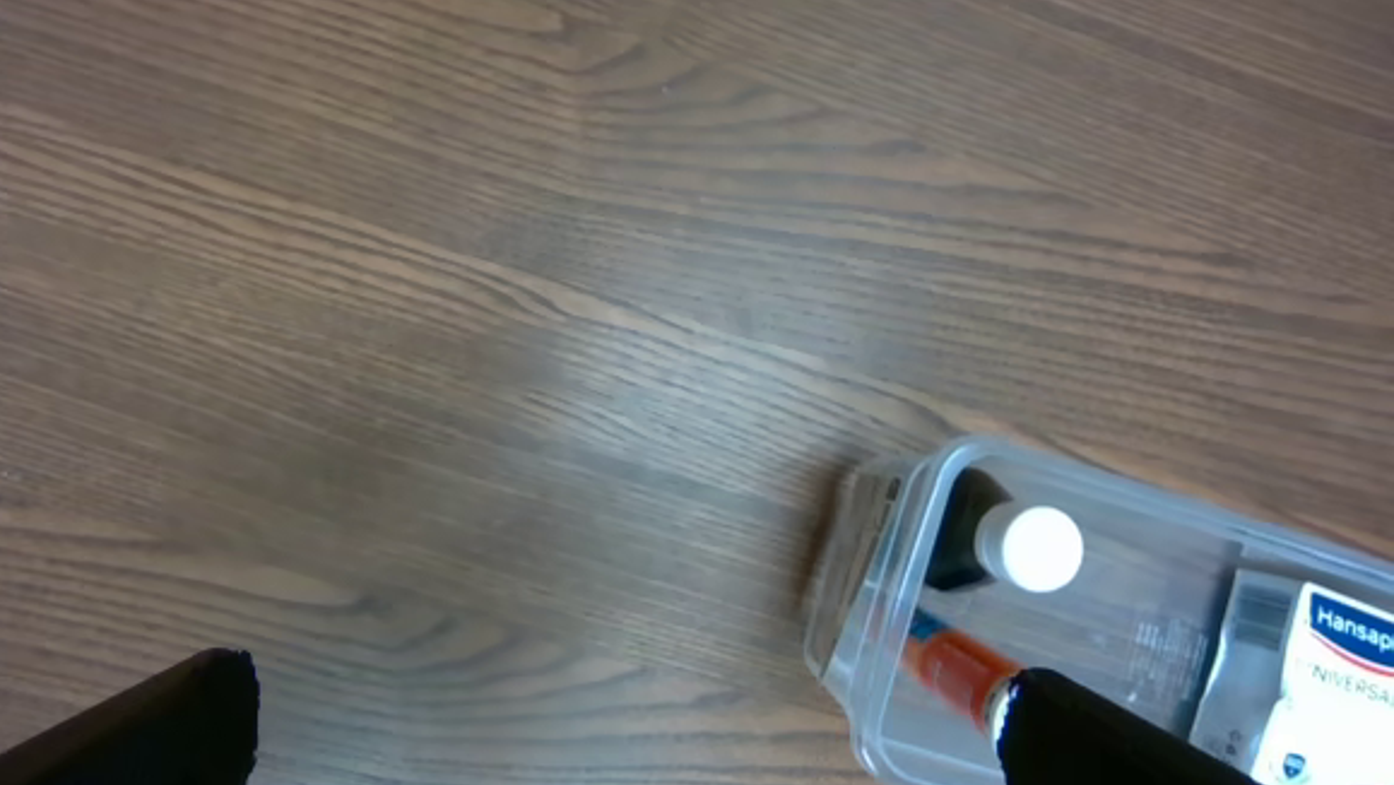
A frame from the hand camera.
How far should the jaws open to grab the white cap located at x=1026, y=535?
roughly 0.036 meters
